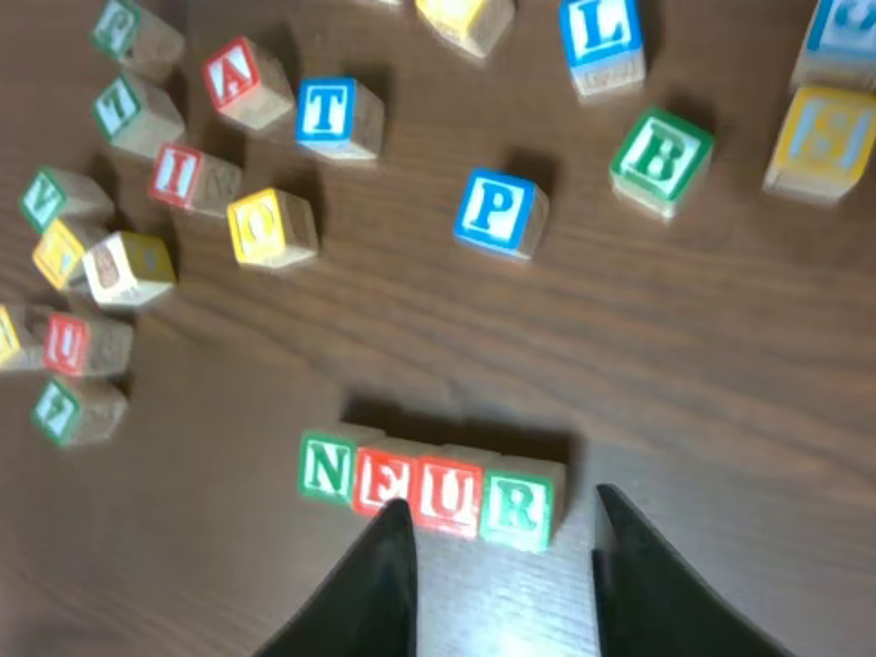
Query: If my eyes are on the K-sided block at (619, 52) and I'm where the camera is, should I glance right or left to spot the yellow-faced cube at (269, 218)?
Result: Left
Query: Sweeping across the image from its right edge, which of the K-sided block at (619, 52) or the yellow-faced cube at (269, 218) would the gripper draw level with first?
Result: The K-sided block
